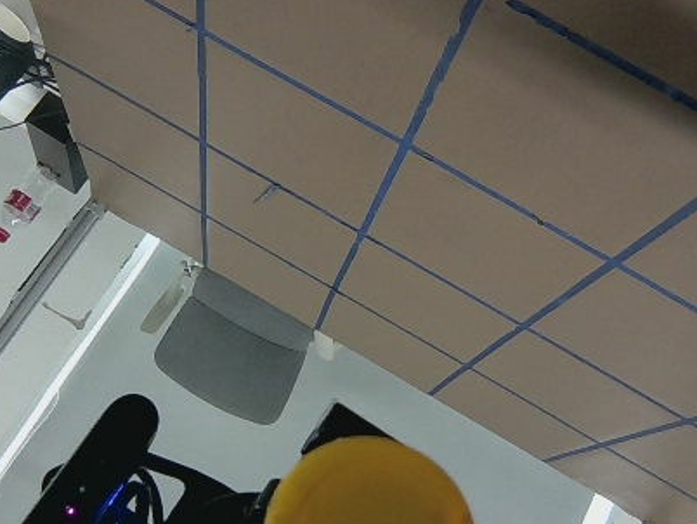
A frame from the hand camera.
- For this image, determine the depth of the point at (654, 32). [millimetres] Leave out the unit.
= 551
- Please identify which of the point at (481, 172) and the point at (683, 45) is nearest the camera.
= point at (683, 45)
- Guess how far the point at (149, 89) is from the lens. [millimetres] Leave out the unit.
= 986
